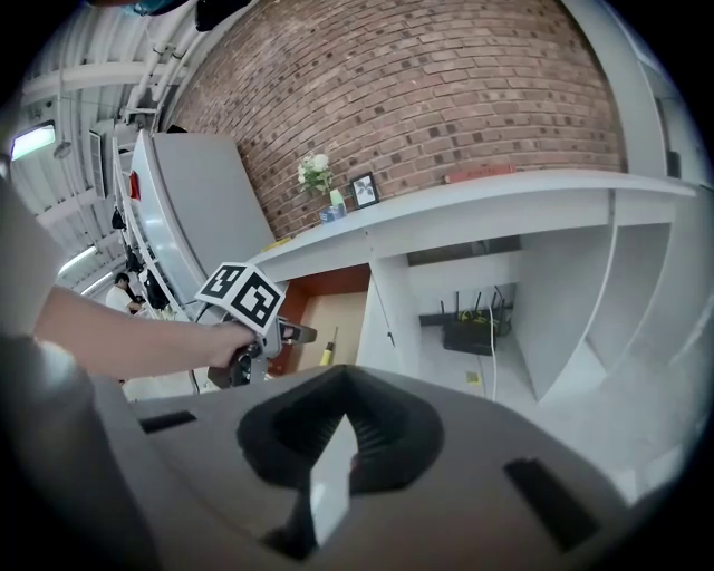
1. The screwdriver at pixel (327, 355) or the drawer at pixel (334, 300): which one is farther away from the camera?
drawer
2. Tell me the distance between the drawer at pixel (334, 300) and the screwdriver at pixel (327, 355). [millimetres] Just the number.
168
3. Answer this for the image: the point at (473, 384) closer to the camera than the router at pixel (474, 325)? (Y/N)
Y
